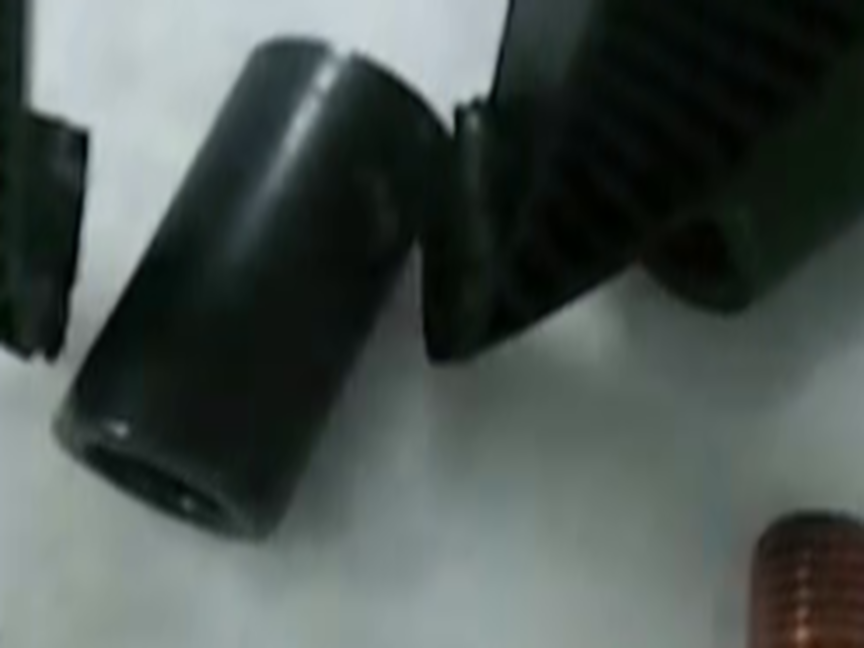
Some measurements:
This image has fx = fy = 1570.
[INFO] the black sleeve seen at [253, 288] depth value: 11 cm
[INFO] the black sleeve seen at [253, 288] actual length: 4 cm
